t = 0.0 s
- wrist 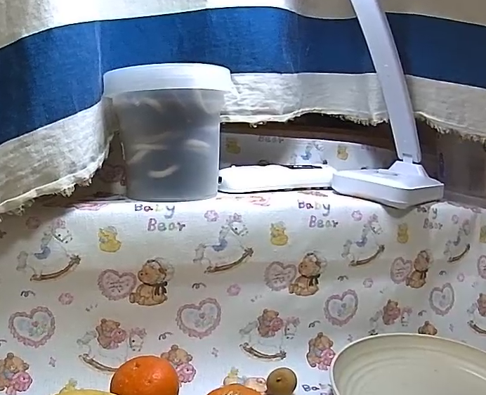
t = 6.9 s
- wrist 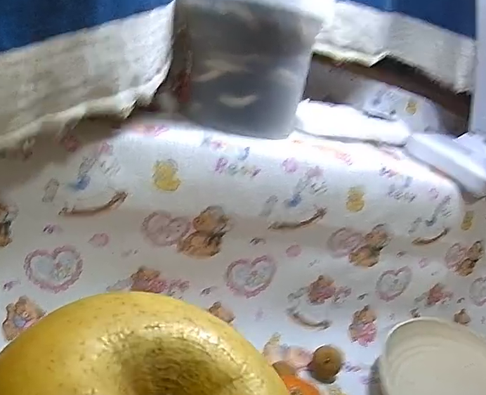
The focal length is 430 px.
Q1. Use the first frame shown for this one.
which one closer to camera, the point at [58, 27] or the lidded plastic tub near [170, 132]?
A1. point at [58, 27]

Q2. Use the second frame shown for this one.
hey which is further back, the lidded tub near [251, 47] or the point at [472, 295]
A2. point at [472, 295]

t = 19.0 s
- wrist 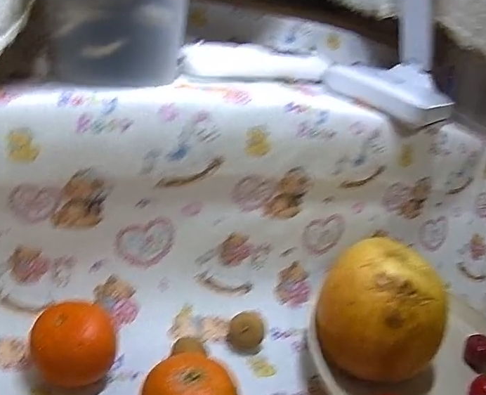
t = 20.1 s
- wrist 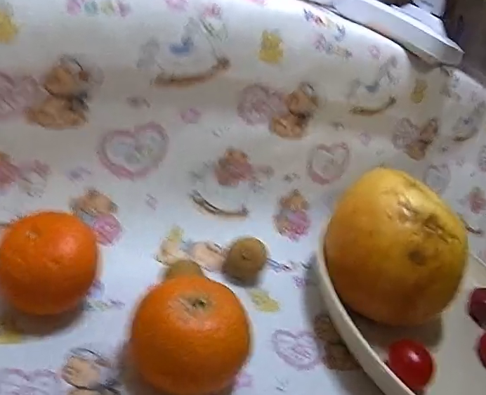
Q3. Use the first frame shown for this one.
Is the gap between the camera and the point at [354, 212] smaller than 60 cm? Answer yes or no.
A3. Yes

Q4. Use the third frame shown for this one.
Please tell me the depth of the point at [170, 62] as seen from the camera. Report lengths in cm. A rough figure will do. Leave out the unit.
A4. 25

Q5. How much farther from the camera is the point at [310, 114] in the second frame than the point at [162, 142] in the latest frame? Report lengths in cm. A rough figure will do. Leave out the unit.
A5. 10

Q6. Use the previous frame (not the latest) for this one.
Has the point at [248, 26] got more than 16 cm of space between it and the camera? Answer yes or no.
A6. Yes

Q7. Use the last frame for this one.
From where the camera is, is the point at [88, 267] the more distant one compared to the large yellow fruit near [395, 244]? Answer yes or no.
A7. No

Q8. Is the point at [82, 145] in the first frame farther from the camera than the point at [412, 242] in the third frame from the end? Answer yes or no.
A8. No

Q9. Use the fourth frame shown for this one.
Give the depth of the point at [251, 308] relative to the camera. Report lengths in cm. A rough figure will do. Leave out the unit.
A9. 22

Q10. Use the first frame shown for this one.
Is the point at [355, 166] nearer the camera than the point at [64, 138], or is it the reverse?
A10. point at [64, 138]

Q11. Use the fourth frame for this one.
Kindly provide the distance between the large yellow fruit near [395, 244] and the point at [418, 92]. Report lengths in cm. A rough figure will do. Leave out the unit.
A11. 14

